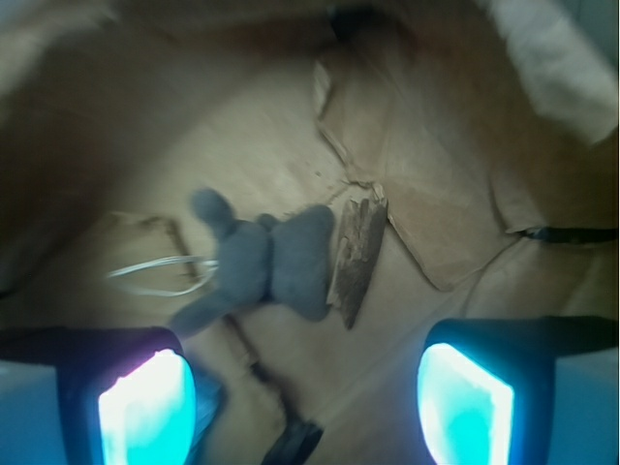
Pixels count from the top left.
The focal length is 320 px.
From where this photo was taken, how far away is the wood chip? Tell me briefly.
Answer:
I'd say 16.4cm.
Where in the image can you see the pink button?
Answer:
I can't see the pink button here.
